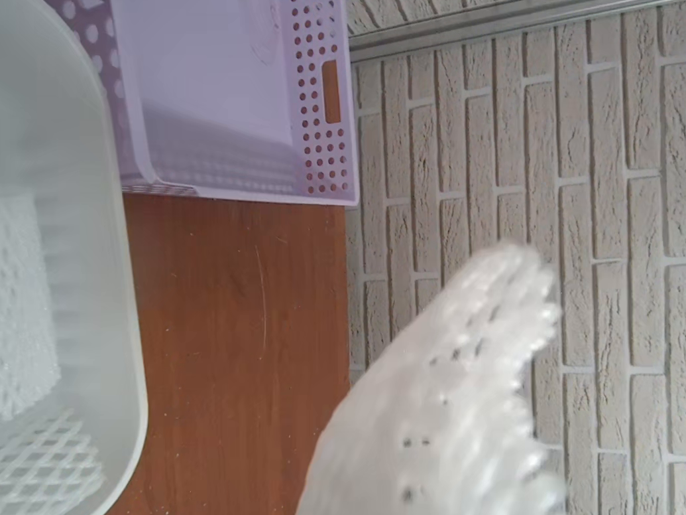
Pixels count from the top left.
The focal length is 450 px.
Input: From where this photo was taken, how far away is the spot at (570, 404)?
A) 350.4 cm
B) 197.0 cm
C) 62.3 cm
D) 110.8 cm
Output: C
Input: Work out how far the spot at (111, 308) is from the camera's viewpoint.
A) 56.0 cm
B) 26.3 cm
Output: B
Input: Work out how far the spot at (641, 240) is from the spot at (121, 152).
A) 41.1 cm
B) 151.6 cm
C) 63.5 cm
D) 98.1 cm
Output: C
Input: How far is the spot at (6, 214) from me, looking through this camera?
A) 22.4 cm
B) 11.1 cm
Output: A
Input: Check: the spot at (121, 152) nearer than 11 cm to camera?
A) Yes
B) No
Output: B
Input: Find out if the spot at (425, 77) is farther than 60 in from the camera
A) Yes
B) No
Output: B
